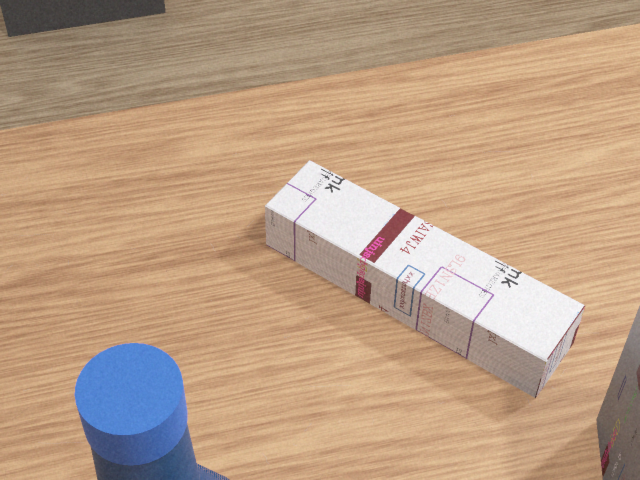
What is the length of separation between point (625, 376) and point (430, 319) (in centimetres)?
12.8

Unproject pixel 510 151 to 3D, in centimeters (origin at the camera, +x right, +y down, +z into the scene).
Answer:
(13.0, -6.1, 79.7)

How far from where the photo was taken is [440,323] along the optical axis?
68.1 cm

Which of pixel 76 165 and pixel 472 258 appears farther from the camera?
pixel 76 165

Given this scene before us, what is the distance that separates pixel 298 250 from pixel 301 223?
2.6cm

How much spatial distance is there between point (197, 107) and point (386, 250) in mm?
207

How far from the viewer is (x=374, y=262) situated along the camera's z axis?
0.685 m

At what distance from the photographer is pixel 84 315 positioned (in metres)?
0.708

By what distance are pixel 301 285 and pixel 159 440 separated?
403 mm

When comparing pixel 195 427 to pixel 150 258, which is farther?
pixel 150 258

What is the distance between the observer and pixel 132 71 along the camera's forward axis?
222.2cm

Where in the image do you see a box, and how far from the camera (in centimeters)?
(424,277), 67.8 centimeters

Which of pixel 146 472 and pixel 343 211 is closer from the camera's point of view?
pixel 146 472

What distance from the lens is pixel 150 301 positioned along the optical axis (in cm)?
71.5

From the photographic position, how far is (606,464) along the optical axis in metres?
0.632

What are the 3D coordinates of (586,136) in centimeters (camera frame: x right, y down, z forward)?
(18.5, -7.2, 80.7)

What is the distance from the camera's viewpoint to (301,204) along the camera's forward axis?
71.3 centimetres

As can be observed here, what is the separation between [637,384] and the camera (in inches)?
22.59
